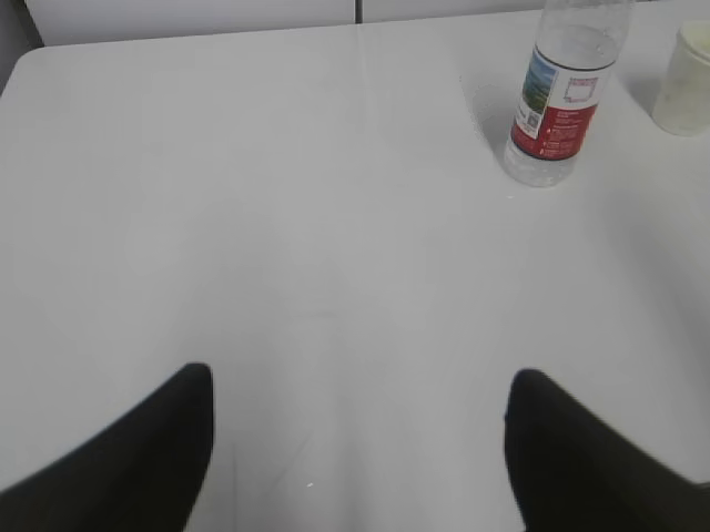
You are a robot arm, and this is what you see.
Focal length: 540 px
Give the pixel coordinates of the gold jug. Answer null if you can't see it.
null

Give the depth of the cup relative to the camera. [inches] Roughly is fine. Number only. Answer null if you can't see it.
19

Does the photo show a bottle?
yes

